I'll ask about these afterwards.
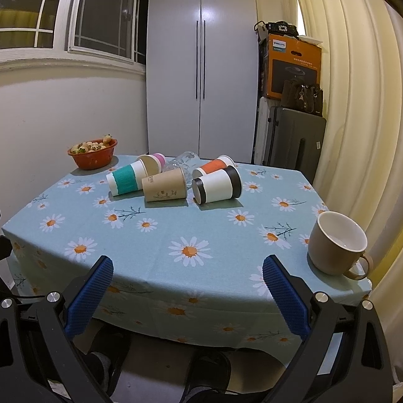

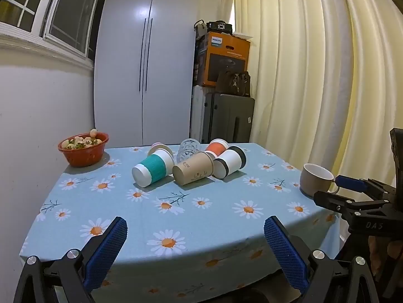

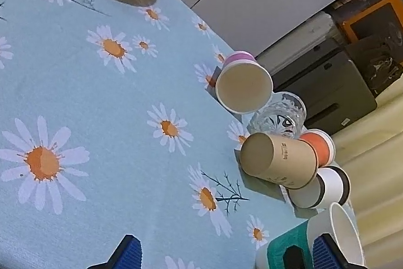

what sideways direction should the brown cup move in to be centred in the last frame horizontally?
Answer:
left
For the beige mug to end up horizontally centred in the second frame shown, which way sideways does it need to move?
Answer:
left
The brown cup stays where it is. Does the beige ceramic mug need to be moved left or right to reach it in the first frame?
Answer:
left
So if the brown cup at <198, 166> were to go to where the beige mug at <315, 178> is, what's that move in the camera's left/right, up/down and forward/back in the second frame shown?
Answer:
right: 303 mm, down: 29 mm, back: 45 mm
